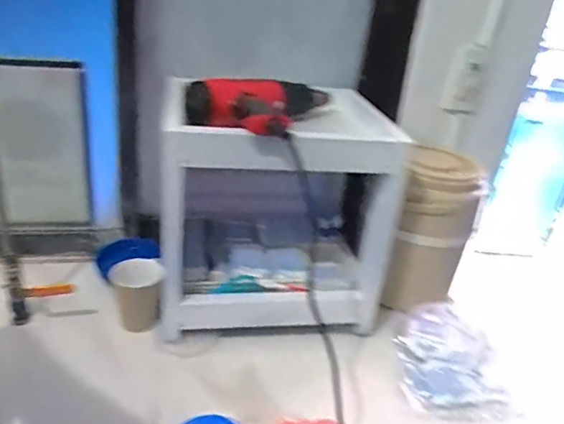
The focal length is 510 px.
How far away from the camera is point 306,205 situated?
3.830 feet

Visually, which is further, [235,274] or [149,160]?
[149,160]

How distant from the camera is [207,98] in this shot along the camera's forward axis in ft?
2.47

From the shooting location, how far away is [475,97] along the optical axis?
3.224ft

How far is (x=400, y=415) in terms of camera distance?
729mm

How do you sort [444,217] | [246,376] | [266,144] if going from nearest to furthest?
[266,144]
[246,376]
[444,217]

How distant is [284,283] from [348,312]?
0.12 m

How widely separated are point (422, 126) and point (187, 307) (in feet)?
1.86

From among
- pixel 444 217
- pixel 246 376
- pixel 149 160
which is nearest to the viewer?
pixel 246 376

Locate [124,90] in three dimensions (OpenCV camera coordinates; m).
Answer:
(-0.278, -0.213, 0.896)

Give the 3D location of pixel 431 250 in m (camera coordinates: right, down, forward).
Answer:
(0.262, 0.067, 0.889)

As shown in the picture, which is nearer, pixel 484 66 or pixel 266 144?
pixel 266 144

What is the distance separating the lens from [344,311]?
0.85m

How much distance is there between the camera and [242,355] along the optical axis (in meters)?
0.80

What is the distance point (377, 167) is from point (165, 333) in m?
0.42

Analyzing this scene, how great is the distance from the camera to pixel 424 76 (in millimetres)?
957

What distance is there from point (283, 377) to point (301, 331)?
0.09 meters

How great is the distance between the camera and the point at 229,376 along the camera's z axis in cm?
76.9

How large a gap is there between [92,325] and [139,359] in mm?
128

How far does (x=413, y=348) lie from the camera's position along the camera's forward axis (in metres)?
0.84

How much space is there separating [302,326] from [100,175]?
48.9 centimetres

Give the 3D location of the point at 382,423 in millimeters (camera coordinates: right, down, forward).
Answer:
(144, 305, 732)

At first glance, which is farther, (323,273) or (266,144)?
(323,273)
